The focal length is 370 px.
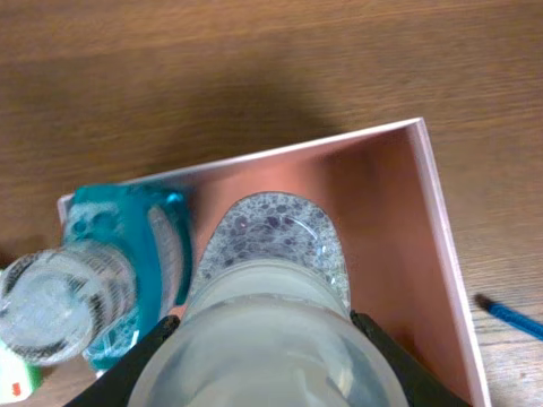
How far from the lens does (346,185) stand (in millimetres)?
287

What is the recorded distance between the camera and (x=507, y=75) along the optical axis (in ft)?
0.988

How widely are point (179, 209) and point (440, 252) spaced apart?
158 millimetres

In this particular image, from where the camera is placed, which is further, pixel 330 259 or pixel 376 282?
pixel 376 282

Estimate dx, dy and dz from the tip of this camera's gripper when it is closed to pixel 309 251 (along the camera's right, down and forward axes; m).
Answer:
(0.013, -0.019, 0.019)

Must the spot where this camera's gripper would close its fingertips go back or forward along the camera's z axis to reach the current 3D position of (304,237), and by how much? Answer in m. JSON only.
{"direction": "forward", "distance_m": 0.021}

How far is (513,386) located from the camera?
0.956ft

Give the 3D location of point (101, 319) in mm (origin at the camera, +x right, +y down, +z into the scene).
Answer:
(-50, 34, 108)

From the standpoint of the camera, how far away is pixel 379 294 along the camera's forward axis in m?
0.286

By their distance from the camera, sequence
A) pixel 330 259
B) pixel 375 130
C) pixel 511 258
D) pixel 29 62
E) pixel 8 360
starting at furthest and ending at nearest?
pixel 511 258 → pixel 29 62 → pixel 8 360 → pixel 375 130 → pixel 330 259

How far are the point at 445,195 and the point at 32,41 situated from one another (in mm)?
342

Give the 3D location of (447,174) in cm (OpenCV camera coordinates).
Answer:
(14.2, -2.3, 29.5)

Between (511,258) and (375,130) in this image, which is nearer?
(375,130)

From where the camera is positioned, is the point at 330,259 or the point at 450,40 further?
the point at 450,40

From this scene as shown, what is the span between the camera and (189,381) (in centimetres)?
6.8

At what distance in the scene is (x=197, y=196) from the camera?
28.2cm

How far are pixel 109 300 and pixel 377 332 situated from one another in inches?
3.10

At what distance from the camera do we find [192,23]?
284mm

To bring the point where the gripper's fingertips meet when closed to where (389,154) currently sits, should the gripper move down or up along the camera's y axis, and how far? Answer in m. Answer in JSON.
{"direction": "up", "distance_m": 0.067}

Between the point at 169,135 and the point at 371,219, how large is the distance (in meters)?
0.169

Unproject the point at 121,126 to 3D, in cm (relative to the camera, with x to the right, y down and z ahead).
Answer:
(-11.4, -5.9, 27.8)

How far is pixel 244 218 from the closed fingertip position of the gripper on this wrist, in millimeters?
41

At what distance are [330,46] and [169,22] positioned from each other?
12.8 cm

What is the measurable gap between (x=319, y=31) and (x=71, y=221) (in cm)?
23.8

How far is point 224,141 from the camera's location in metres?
0.282

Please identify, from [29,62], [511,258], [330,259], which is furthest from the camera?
[511,258]

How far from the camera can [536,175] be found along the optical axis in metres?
0.299
